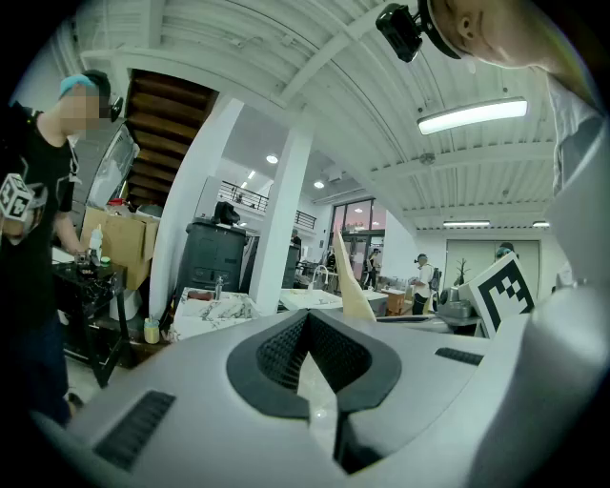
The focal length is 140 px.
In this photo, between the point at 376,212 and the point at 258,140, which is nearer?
the point at 258,140

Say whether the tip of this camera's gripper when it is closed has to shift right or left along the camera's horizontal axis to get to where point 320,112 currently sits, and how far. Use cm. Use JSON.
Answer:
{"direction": "right", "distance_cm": 16.4}

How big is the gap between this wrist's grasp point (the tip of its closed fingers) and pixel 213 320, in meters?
0.68

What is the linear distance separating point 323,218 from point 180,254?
7.37 m

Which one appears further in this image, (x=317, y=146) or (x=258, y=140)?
(x=258, y=140)

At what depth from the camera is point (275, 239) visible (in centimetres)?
120.4

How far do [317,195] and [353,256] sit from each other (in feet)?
12.80

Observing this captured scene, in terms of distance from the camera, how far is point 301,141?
4.418 ft

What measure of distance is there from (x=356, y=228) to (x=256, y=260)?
6.42 metres

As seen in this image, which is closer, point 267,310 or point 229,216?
point 267,310

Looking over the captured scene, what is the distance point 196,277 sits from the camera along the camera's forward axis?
1053 mm

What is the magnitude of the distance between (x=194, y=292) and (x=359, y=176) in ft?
8.72

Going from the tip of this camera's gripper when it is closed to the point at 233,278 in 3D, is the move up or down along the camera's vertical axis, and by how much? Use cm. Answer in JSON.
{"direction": "down", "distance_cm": 31.3}

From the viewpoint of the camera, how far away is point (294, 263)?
184.4cm

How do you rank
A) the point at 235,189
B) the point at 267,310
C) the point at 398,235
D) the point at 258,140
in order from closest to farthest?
1. the point at 267,310
2. the point at 258,140
3. the point at 398,235
4. the point at 235,189

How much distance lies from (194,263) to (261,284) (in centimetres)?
62.2

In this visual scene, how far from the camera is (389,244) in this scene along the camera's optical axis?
545.9cm

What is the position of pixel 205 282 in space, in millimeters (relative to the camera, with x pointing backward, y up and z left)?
(-1098, -371, 906)

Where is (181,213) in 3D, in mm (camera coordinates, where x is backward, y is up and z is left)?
(-1053, 257, 1145)

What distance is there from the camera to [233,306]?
0.89m

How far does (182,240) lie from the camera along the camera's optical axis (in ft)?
4.61

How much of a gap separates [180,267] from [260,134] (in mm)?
5125

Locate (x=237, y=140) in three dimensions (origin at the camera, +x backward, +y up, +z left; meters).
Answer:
(-4.482, 3.822, 2.628)

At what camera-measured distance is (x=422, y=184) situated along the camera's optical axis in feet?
7.53

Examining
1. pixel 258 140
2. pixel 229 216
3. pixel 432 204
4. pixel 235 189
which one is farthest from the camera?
pixel 235 189

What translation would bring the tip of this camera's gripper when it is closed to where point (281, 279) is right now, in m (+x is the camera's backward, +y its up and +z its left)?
(-1.131, -0.291, 0.235)

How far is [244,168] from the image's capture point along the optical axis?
5842 mm
